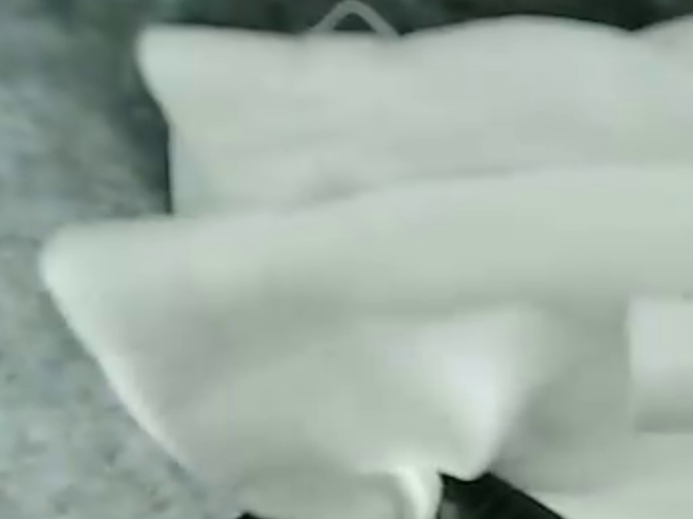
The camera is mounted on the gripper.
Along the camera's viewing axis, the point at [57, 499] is 5.2 inches out.
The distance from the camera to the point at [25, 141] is 3.8 inches.
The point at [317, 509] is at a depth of 4.5 inches.
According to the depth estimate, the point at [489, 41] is 3.5 inches from the camera.
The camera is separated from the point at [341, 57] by 3.5 inches.
